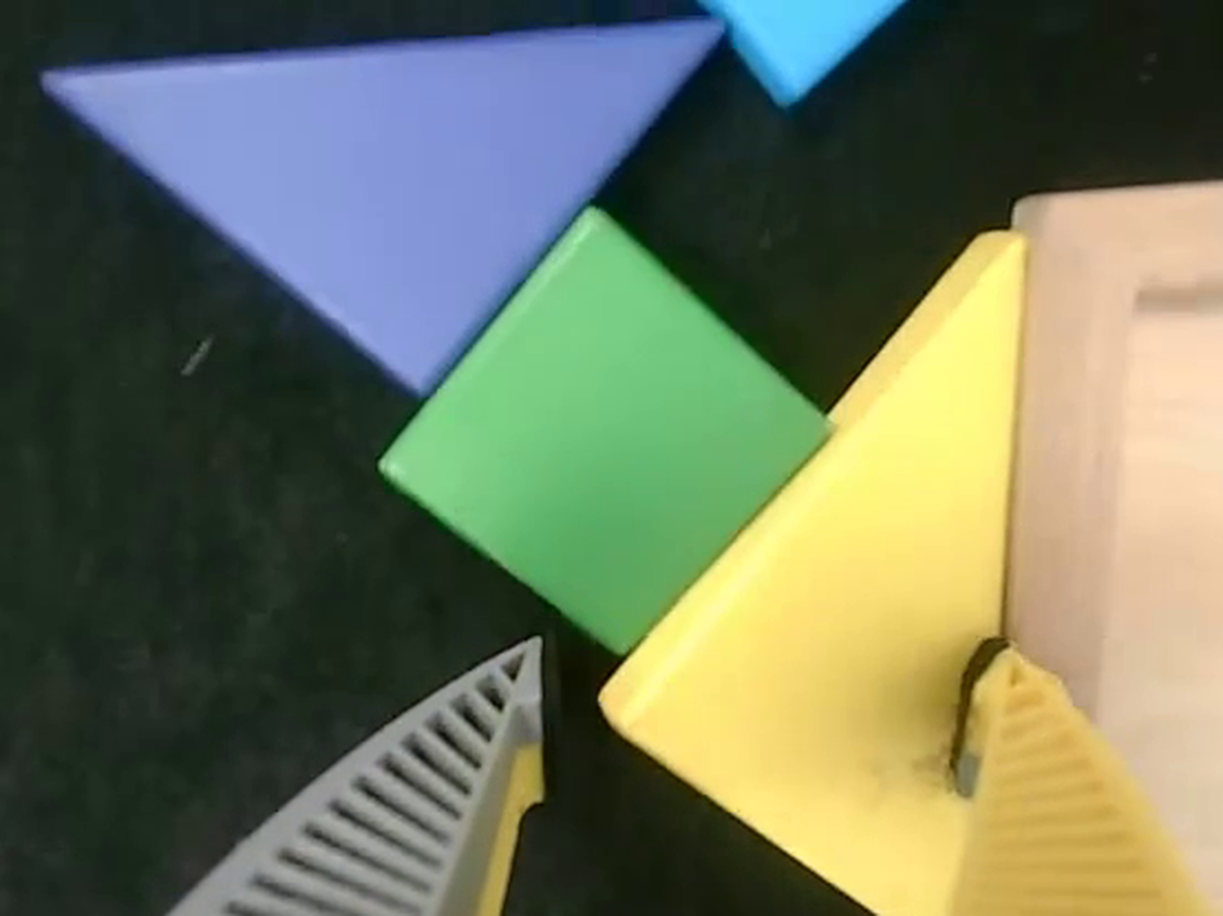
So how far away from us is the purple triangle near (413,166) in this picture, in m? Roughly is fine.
approximately 0.10 m
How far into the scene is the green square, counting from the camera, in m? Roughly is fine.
approximately 0.10 m
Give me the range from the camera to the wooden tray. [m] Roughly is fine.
approximately 0.11 m
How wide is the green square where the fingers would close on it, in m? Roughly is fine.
approximately 0.03 m
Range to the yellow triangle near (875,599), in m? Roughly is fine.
approximately 0.11 m
